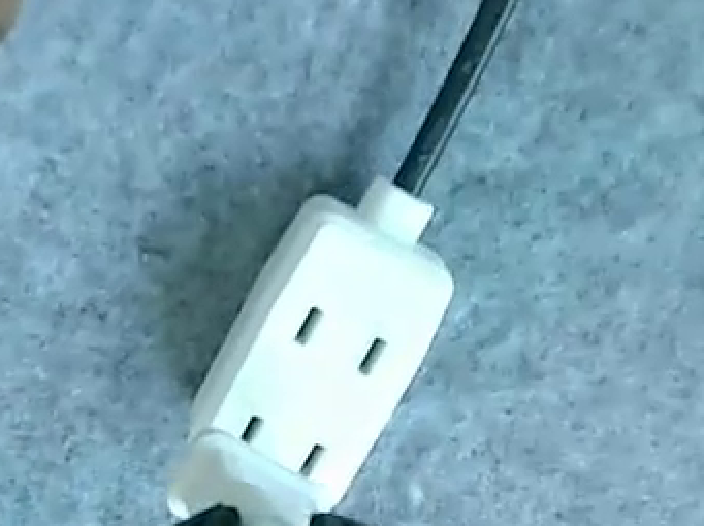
- Which object has the greater depth, the surface at x=69, y=184 or the surface at x=672, y=489? Answer in a sentence.
- I'd go with the surface at x=672, y=489.
- Which object has the greater depth, the white two-prong plug @ x=244, y=483 or the grey table @ x=688, y=475? Answer in a sentence.
- I'd go with the grey table.
- Which object has the greater depth, the white outlet socket @ x=321, y=362 or the surface at x=686, y=438? Answer in a sentence.
- I'd go with the surface at x=686, y=438.
- How far is the surface at x=182, y=60 from me, looking through this camera in cm? Answer in a sentence.
- I'd say 14.9 centimeters.
- What's the camera's distance to the surface at x=96, y=36 in cm? Answer in a sentence.
- That's 14.6 centimeters.
- how far is it the white two-prong plug @ x=244, y=483 to the grey table @ x=688, y=475
(Unit: cm) Tell me briefly.
- About 9.7 centimeters apart.
- How far apart are the white outlet socket @ x=321, y=362 and the surface at x=96, y=36 in real space, point to point in cm? Answer in a sentence.
- It comes to 6.1 centimeters.
